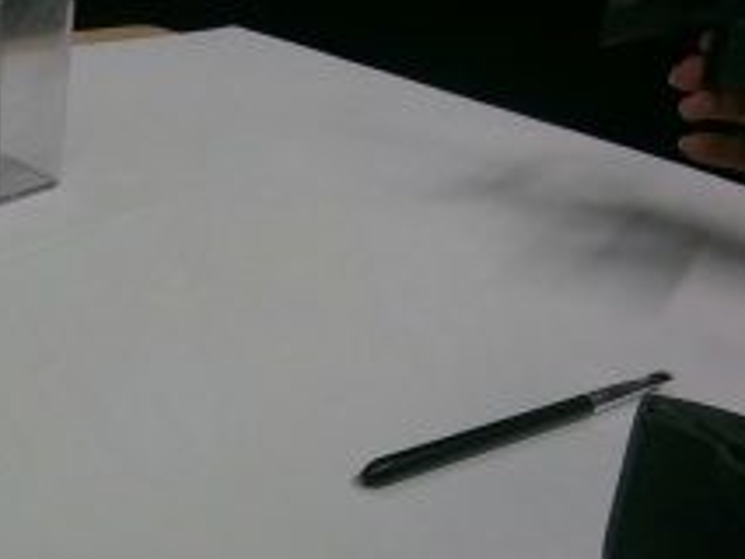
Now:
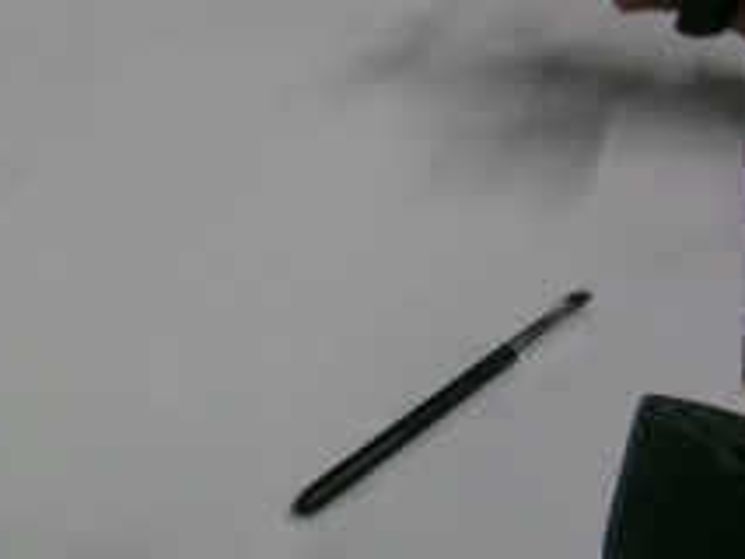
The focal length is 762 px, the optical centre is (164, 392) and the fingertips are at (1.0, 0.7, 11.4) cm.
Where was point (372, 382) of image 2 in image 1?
[446, 399]
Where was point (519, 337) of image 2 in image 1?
[597, 392]
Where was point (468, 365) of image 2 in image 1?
[544, 402]
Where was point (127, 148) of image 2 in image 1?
[239, 200]
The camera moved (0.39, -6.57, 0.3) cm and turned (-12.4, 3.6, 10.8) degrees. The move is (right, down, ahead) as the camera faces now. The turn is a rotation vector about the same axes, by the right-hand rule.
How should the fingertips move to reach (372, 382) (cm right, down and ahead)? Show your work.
Same point in image 1: (446, 399)
Lens distortion: small
Without the rotation = (446, 399) rotated by (12.4, -3.6, -10.8) degrees = (381, 185)
Disparity in y = 185 - 382 = -197 px
Pixels from centre = 185 - 392 = -207 px
Depth = (focal length * move down - pixels from centre * move ahead) / disparity = (762 * (-6.57) - (-207) * 0.3) / (-197) = (-5006.34 - (-62.1)) / (-197) = -4944.24 / (-197) = 25.1 cm
Right of the camera = (x - centre x) * depth / focal length = (372 - 164) * 25.1 / 762 = 6.9 cm
Down from the camera = (y - centre y) * depth / focal length = (382 - 392) * 25.1 / 762 = -0.3 cm
Offset = (right, down, depth) - fingertips = (6.9, -0.3, 25.1) - (1.0, 0.7, 11.4) = (5.9, -1.0, 13.7) cm
Is that point where the fingertips would close? no
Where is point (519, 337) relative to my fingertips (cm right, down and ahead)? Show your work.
Same point in image 1: (597, 392)
Lens distortion: small
Without the rotation = (597, 392) rotated by (12.4, -3.6, -10.8) degrees = (526, 150)
Disparity in y = 150 - 337 = -187 px
Pixels from centre = 150 - 392 = -242 px
Depth = (focal length * move down - pixels from centre * move ahead) / disparity = (762 * (-6.57) - (-242) * 0.3) / (-187) = (-5006.34 - (-72.6)) / (-187) = -4933.74 / (-187) = 26.4 cm
Right of the camera = (x - centre x) * depth / focal length = (519 - 164) * 26.4 / 762 = 12.3 cm
Down from the camera = (y - centre y) * depth / focal length = (337 - 392) * 26.4 / 762 = -1.9 cm
Offset = (right, down, depth) - fingertips = (12.3, -1.9, 26.4) - (1.0, 0.7, 11.4) = (11.3, -2.6, 15.0) cm
Is that point where the fingertips would close? no
